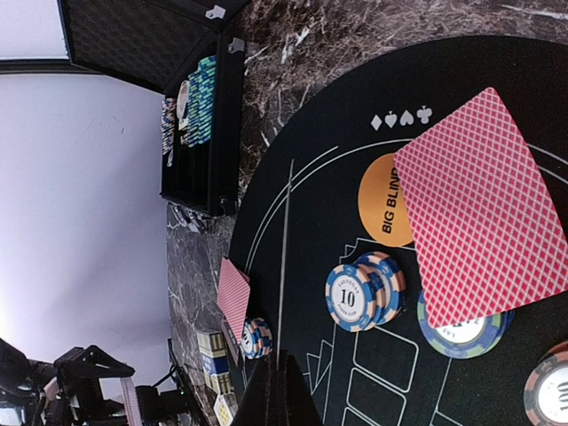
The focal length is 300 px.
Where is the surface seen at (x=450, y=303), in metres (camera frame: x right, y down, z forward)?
(0.070, 0.036, 0.104)

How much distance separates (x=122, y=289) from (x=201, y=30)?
63.6cm

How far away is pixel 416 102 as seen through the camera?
0.449 ft

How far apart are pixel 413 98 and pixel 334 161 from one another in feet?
0.225

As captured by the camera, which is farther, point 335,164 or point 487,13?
point 335,164

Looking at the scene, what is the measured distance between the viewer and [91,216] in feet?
2.084

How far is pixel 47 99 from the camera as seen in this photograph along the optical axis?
1.763 feet

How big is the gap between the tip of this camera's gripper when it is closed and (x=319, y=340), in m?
0.126

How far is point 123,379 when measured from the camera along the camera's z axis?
29.7 cm

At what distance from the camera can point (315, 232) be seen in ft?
0.698

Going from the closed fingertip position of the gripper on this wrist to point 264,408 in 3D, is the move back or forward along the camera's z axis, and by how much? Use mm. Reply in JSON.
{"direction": "back", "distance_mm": 31}

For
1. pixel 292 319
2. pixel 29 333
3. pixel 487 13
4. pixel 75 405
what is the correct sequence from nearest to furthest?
pixel 487 13, pixel 292 319, pixel 75 405, pixel 29 333

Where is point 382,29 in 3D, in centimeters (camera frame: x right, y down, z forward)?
(6.4, -11.0, 15.2)

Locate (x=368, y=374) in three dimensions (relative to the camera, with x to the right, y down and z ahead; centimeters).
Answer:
(5.8, 10.0, 16.5)

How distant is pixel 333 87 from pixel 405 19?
6.9cm

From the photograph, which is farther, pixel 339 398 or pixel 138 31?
pixel 138 31

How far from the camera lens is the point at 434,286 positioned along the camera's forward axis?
113 millimetres

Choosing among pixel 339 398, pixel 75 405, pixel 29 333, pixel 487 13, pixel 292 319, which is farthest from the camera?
pixel 29 333

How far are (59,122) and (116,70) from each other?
23.2 cm

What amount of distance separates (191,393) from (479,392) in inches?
25.77

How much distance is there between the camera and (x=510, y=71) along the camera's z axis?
0.092 metres

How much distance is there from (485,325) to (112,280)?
0.773 meters

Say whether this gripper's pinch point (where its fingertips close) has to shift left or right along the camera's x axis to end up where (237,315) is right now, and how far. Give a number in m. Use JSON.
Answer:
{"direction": "left", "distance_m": 0.039}

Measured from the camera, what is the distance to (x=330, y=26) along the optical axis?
19.0 centimetres

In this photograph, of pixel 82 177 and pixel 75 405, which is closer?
pixel 75 405

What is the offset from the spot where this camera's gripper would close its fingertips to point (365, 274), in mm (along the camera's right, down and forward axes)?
(47, -19, 62)

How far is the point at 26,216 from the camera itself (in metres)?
0.547
